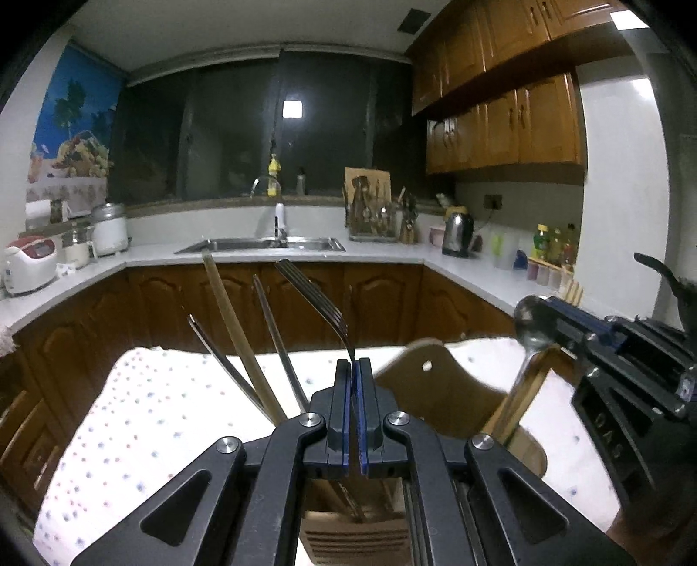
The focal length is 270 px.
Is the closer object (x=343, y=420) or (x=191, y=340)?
(x=343, y=420)

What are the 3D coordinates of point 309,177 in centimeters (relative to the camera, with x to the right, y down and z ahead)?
(-22.5, -75.7, 167.6)

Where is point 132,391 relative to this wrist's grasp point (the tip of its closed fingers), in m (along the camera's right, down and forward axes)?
(-0.305, 0.106, 0.160)

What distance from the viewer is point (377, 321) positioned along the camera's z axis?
3.807ft

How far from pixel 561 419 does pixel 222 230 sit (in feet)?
6.02

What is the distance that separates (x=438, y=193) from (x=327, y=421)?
1.92m

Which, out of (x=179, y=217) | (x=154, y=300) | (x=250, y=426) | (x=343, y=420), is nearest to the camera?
(x=343, y=420)

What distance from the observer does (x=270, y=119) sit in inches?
60.66

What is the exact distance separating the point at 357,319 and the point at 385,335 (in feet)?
0.48

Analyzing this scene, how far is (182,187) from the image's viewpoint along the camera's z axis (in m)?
1.61

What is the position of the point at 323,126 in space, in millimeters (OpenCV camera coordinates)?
(-139, -1111, 1580)

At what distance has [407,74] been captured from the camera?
1469 mm

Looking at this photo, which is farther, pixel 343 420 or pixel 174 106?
pixel 174 106

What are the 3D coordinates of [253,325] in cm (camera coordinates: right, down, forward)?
(-39.3, 13.6, 114.9)

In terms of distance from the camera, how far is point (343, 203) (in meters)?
1.62

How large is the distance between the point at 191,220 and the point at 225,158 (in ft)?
1.60

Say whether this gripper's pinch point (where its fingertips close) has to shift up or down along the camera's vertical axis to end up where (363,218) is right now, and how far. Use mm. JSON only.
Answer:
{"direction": "up", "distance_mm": 477}

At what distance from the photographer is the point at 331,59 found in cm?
141.3

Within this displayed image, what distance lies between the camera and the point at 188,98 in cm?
140.3

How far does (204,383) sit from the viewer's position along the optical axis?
0.34m

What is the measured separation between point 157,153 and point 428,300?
6.758 ft

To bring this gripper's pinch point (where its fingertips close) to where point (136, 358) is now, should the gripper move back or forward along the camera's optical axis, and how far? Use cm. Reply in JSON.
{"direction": "forward", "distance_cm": 22.9}

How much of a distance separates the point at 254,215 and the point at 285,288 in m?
0.76

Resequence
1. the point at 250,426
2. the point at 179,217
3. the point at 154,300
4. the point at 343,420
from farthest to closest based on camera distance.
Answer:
the point at 179,217
the point at 154,300
the point at 250,426
the point at 343,420

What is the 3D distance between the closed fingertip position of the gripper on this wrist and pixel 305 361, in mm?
299

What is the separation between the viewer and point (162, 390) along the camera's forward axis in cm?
30.9

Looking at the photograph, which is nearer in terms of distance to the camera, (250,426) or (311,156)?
(250,426)
